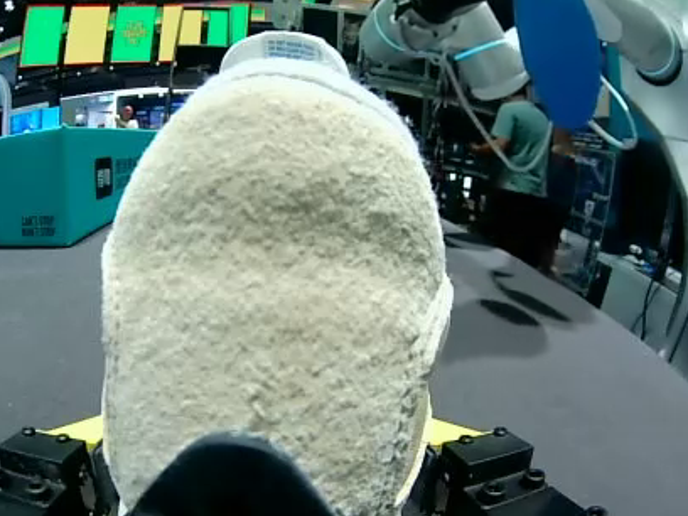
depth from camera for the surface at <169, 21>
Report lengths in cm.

434.1

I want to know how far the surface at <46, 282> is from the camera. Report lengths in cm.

22.6

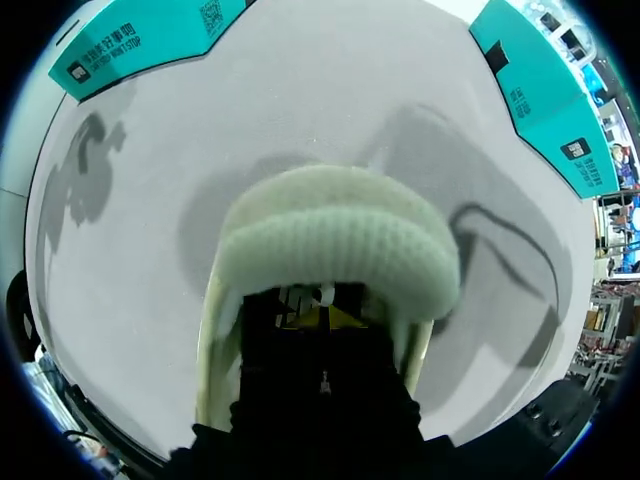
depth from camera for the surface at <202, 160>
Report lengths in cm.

13.9

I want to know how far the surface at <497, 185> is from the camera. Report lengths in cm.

16.1

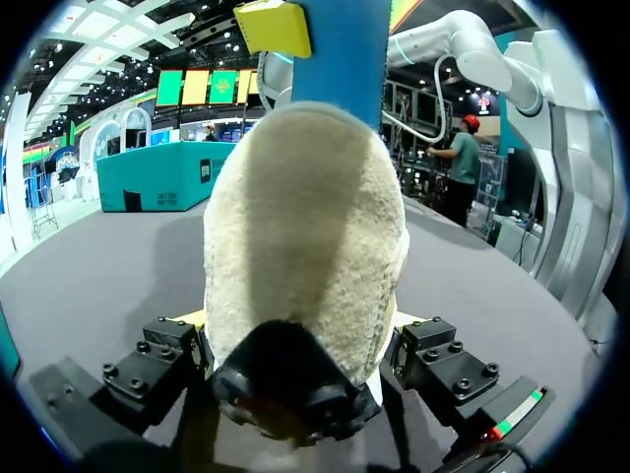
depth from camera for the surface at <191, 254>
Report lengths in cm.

21.3

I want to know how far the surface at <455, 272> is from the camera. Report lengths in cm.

21.0

